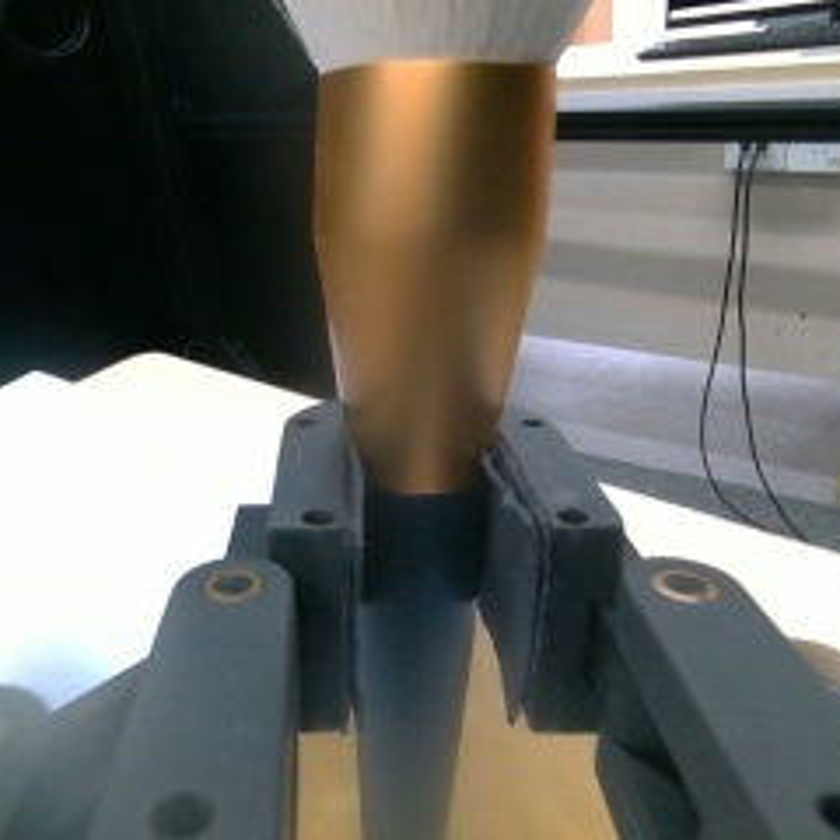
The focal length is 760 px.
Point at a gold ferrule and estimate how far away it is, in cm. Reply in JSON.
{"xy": [435, 127], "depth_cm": 7.4}
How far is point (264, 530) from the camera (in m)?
0.086
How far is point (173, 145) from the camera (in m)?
1.332
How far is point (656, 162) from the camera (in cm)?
124.0
